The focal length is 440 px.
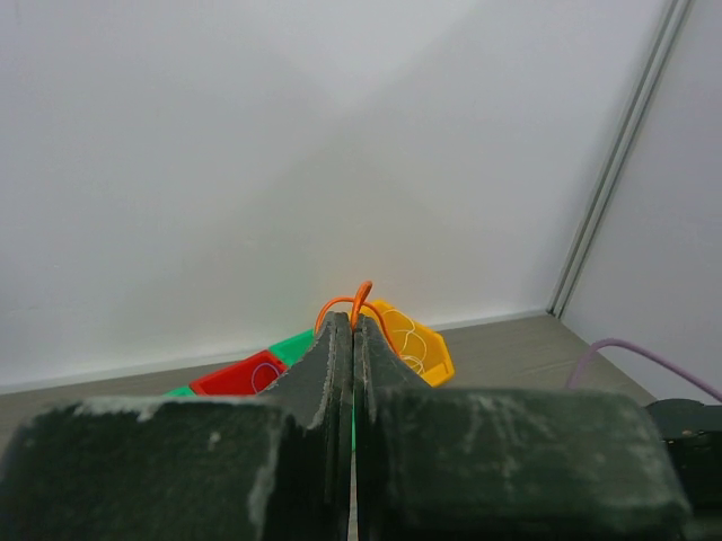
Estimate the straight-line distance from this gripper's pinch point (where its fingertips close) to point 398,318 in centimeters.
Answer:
60.9

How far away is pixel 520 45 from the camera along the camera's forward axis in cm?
67.6

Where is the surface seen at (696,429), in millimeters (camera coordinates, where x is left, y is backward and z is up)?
(-239, -313, -112)

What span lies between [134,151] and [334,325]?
534mm

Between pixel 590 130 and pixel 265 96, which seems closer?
pixel 265 96

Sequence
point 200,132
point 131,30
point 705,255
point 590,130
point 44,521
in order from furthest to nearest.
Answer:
1. point 590,130
2. point 705,255
3. point 200,132
4. point 131,30
5. point 44,521

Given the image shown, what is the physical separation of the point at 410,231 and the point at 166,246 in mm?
391

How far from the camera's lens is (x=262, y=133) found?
1.973 feet

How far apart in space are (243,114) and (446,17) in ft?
1.029

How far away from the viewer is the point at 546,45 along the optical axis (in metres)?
0.692

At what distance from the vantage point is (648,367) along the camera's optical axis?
817mm

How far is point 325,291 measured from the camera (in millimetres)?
767

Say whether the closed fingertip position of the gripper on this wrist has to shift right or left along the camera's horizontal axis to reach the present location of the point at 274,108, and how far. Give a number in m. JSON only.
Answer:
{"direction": "left", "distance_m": 0.114}

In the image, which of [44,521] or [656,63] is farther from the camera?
[656,63]

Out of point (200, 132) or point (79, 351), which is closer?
point (200, 132)

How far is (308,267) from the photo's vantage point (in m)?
0.732

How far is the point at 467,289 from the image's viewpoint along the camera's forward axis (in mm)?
893

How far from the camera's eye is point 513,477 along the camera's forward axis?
31 mm

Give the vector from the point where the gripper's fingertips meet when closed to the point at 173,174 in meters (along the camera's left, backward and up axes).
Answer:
(0.247, -0.434, 0.149)

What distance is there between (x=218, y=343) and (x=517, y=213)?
593 millimetres

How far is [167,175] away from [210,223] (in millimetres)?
88

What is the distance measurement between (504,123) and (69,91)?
2.033 ft

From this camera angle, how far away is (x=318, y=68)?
587mm

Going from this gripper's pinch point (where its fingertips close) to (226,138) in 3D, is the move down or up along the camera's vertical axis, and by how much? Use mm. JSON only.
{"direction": "up", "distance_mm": 198}

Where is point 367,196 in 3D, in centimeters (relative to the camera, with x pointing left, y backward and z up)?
(-0.8, -70.7, 12.1)

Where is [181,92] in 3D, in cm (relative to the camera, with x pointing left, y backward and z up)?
(22.3, -54.2, 22.2)

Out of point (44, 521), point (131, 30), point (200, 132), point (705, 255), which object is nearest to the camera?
point (44, 521)
